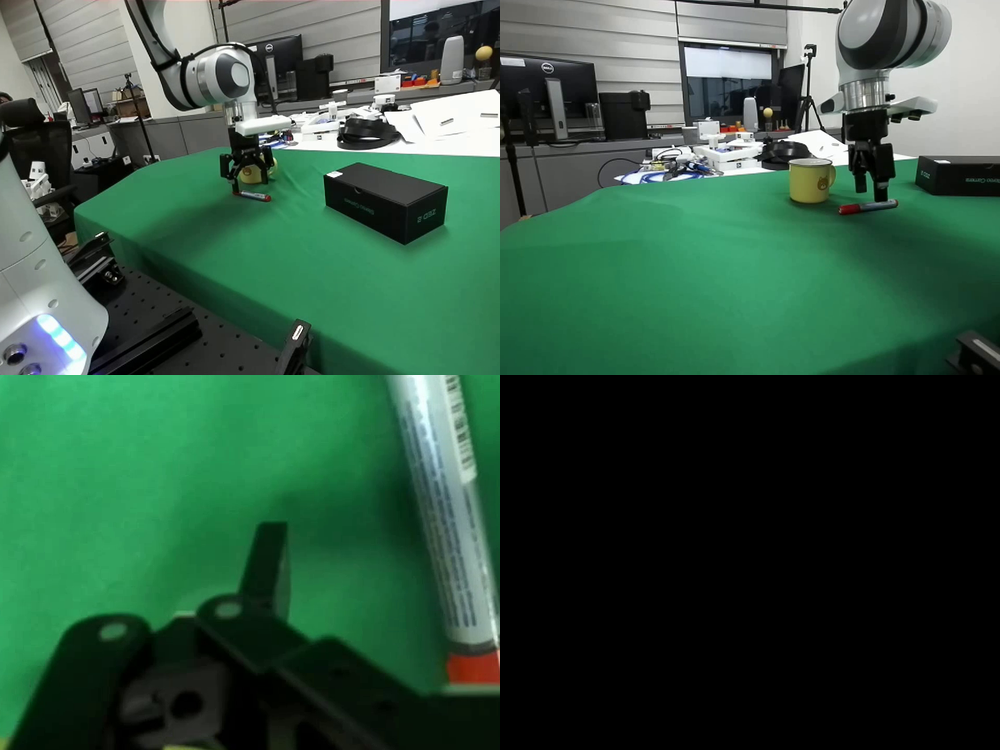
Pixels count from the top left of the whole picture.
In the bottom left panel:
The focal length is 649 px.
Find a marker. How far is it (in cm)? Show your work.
Position in the image: (444, 493)
Edge pixels: (418, 508), (478, 496)
Apparent size = √((478 - 418)² + (508 - 496)²) = 61 px
Real size ≈ 1.6 cm
Depth = focal length · real size / apparent size = 649 · 1.6 / 61 = 17.0 cm
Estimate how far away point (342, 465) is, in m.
0.176
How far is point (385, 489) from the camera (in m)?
0.179
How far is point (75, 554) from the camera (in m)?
0.175
